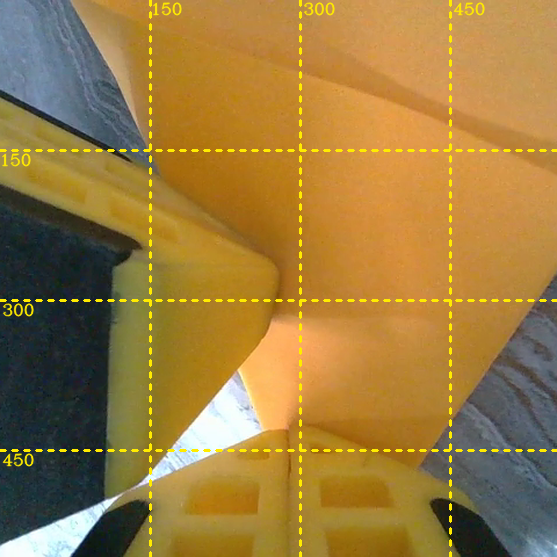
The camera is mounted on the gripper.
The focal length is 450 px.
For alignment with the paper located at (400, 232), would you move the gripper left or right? right
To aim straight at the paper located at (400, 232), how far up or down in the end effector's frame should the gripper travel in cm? 5 up
